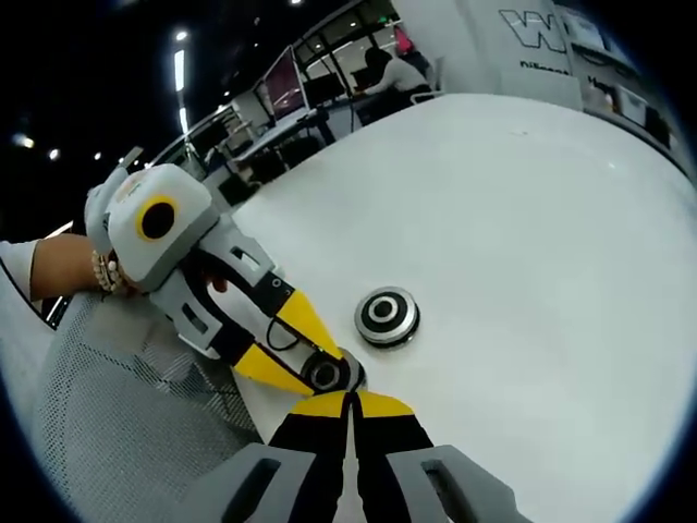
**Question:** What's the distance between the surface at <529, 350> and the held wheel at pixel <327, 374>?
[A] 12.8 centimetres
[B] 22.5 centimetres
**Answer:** A

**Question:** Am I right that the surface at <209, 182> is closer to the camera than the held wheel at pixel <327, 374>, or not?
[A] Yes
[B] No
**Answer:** B

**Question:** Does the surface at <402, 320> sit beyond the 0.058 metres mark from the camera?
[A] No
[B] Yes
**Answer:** B

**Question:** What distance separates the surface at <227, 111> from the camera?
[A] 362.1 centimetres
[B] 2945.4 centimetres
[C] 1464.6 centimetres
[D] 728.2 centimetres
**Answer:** A

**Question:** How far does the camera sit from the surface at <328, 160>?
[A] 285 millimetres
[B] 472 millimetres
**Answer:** B

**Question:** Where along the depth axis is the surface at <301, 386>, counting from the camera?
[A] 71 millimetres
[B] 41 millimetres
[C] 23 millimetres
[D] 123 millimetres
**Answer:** D

